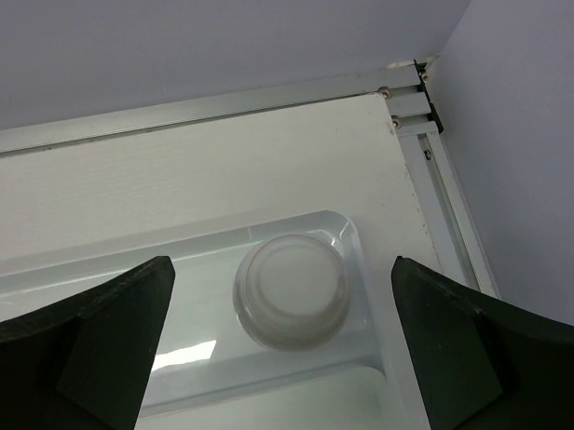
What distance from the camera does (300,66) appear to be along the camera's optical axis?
0.306 metres

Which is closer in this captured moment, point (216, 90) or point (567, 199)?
point (567, 199)

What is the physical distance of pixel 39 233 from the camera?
25.9 cm

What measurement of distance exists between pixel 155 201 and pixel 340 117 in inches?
6.23

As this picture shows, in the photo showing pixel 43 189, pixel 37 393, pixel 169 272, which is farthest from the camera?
pixel 43 189

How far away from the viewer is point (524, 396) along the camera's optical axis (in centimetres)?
6.8

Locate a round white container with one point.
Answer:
(291, 291)

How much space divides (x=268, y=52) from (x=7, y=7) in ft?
0.546

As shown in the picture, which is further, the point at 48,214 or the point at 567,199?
the point at 48,214

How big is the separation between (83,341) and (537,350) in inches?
3.70

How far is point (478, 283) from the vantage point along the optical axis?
28.1 cm

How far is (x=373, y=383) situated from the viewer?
23.2 centimetres

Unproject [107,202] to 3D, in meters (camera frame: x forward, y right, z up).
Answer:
(0.268, -0.133, 0.009)

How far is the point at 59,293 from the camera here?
0.797ft

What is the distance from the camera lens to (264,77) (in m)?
0.309

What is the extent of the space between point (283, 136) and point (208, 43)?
0.285ft

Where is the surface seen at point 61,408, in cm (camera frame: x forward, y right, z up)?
(7.7, -4.8, -4.1)

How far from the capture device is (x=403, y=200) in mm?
277
